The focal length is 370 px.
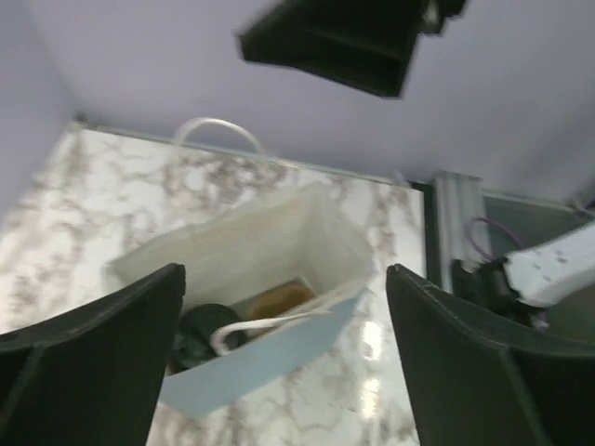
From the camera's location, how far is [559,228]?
712mm

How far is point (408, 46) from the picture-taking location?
14.8cm

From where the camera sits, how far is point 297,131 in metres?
0.717

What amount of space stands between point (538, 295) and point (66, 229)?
703 millimetres

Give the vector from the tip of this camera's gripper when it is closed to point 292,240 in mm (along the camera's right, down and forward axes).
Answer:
(-3, -3, 296)

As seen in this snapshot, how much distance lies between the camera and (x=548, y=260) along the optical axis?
1.406 ft

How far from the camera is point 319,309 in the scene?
305 mm

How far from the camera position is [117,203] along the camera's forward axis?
638 mm

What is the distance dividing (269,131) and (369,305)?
387mm

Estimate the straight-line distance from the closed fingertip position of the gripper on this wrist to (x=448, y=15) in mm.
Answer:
136

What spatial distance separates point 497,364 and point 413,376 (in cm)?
5.5

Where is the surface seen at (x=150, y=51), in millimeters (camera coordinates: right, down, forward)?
(-254, -298, 611)

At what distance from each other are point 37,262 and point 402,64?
24.69 inches

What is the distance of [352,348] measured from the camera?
1.803ft

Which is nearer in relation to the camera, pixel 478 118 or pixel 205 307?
pixel 205 307

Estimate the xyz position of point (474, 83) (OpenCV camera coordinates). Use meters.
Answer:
(0.280, -0.231, 0.578)

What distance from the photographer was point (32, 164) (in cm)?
63.8

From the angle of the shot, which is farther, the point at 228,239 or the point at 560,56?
the point at 560,56

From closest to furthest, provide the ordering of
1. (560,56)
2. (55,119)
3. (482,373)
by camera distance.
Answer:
(482,373)
(560,56)
(55,119)

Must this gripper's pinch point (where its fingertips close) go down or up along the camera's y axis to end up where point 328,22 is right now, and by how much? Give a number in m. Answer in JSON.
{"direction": "up", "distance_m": 0.105}

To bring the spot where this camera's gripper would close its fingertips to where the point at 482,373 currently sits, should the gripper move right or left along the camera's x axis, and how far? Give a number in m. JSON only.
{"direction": "right", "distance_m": 0.043}

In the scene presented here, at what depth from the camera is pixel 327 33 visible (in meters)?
0.156

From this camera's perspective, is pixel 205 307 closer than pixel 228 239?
No

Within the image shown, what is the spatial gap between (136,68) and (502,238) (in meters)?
0.742

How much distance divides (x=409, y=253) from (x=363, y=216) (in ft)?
0.352

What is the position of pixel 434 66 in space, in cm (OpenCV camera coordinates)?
(21.1, -25.2, 56.5)

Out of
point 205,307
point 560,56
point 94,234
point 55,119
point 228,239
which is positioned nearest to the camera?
point 228,239
